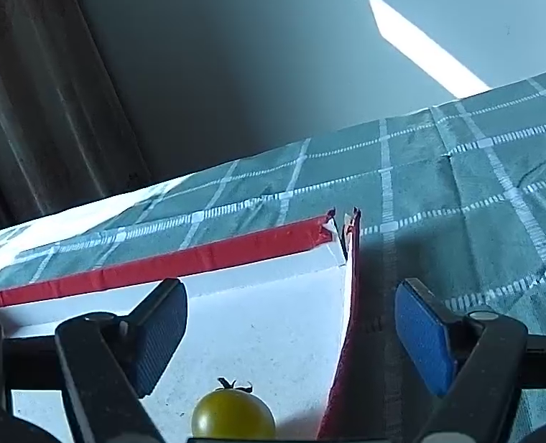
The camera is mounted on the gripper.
What depth would a depth sensor at the camera report for pixel x=212, y=372 (inches)?

11.1in

What depth would a depth sensor at the camera report for pixel x=302, y=87 (inches)?

45.4in

What depth would a depth sensor at the camera report for pixel x=445, y=36 (inches)?

38.0in

What depth would a depth sensor at the camera report for pixel x=502, y=403 (inches)?

2.6in

What depth would a depth sensor at the camera report for pixel x=539, y=375 (inches)?

3.4in

What depth would a depth sensor at the camera report for pixel x=271, y=189 (inches)?

20.4in

Depth of pixel x=220, y=216 from the viewer (inches)?

19.4in

Q: distance between pixel x=220, y=216 and pixel x=445, y=36 (inches)?

27.7in

